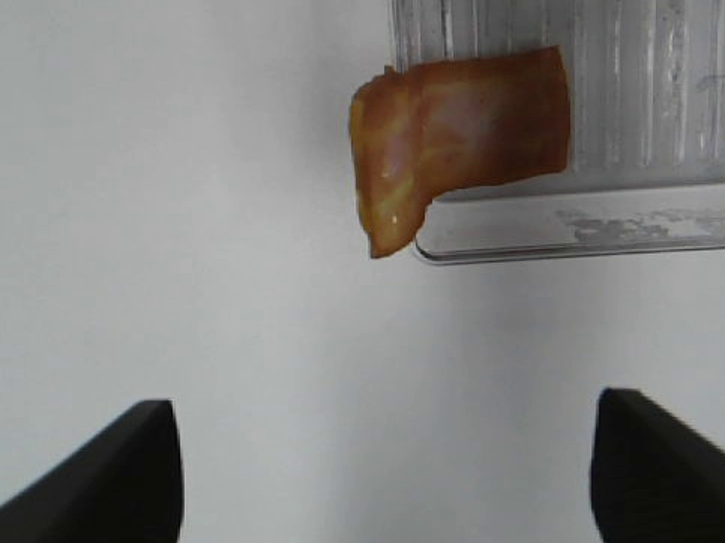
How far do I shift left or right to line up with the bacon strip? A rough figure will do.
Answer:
Maybe 0.02 m to the right.
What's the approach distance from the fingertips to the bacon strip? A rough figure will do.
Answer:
0.14 m or so.
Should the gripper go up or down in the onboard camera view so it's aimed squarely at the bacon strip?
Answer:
Up, toward the bacon strip.
